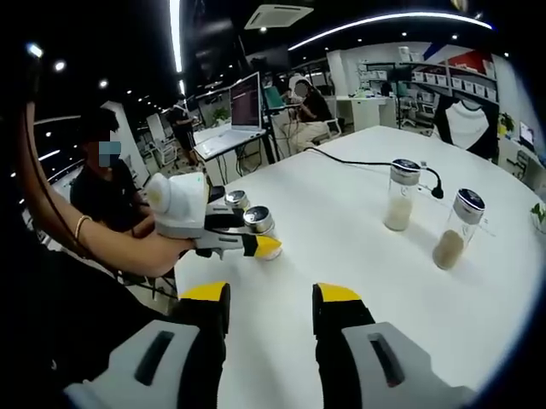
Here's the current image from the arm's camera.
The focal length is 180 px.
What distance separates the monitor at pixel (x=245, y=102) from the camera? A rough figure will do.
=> 701 millimetres
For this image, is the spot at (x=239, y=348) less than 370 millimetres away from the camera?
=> Yes
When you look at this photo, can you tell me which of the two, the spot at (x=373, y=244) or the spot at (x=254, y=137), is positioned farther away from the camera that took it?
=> The spot at (x=254, y=137)
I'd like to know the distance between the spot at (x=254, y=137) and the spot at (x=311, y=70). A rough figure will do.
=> 6147 millimetres
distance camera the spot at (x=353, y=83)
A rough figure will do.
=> 4399 millimetres
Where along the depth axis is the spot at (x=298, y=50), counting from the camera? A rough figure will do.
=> 4275 millimetres
